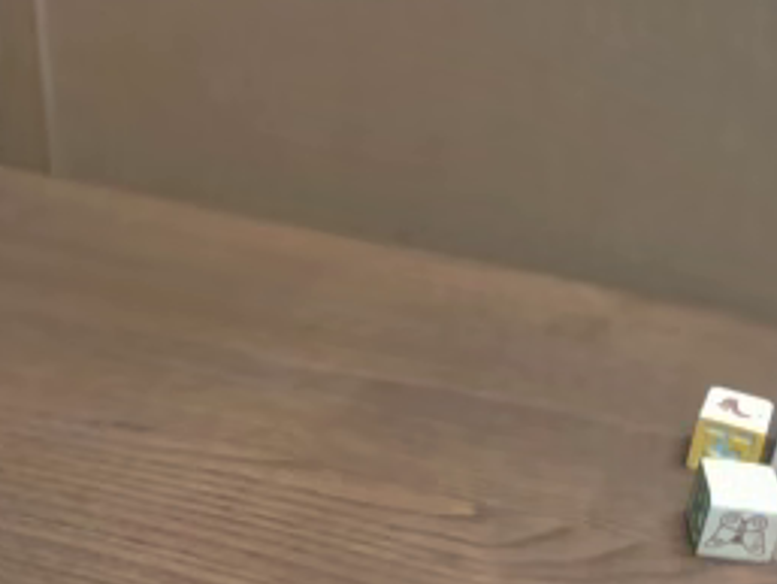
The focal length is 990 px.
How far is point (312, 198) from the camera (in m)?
0.69
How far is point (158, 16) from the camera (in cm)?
67.0
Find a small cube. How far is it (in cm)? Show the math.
Location: (739, 509)
Edge pixels: (730, 557), (743, 464)
Apparent size = √((743 - 730)² + (557 - 464)²) = 94 px
Real size ≈ 3.8 cm
Distance = focal length × real size / apparent size = 990 × 3.8 / 94 = 40.0 cm
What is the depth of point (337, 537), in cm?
38.3
